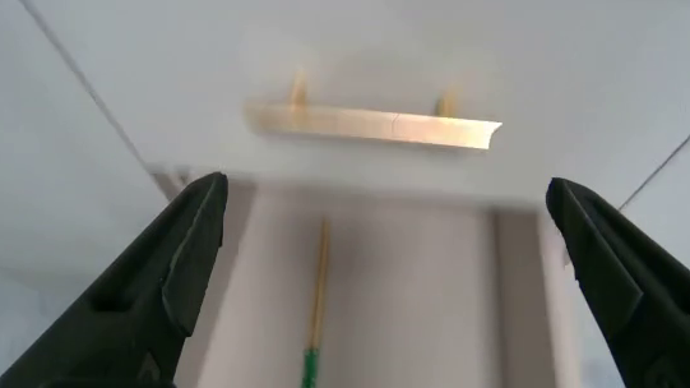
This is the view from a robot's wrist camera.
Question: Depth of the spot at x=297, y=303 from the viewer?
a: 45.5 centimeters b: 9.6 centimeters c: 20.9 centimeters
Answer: a: 45.5 centimeters

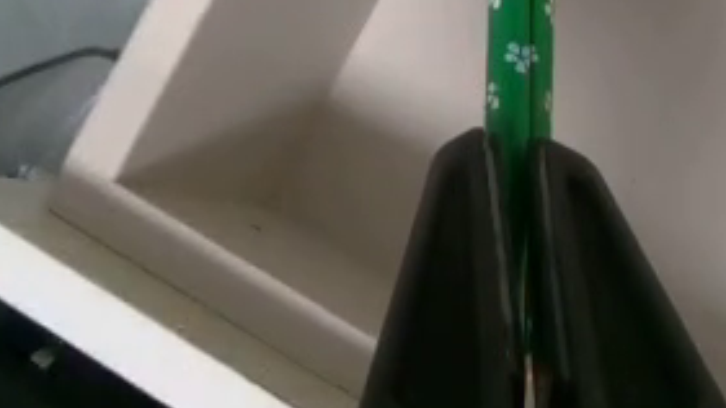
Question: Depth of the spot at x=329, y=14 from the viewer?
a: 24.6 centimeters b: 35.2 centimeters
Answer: b: 35.2 centimeters

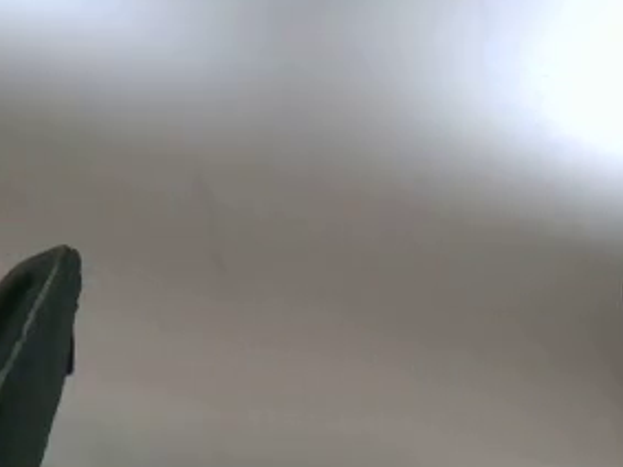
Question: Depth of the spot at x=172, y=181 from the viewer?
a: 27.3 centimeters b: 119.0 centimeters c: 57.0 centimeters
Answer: a: 27.3 centimeters

